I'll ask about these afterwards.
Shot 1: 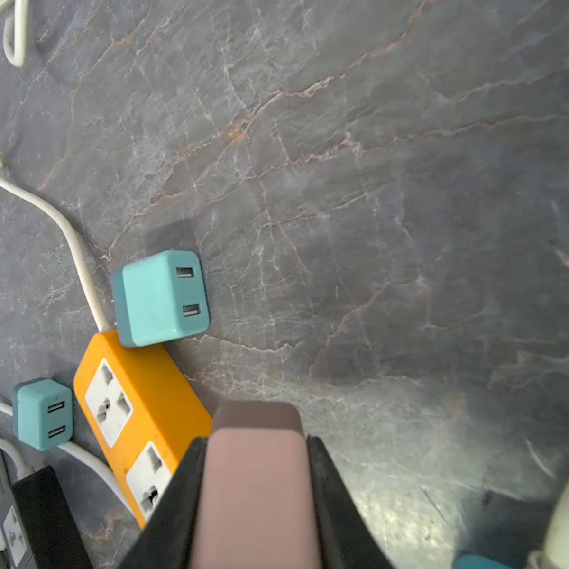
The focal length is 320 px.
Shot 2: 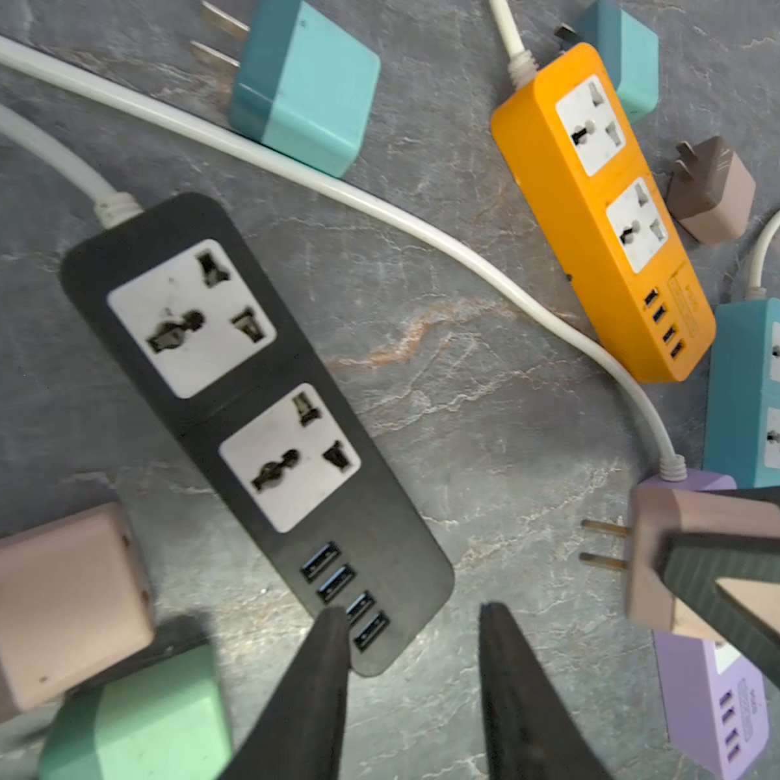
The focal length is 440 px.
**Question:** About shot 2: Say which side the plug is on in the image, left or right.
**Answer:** right

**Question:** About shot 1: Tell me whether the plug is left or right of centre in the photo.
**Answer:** left

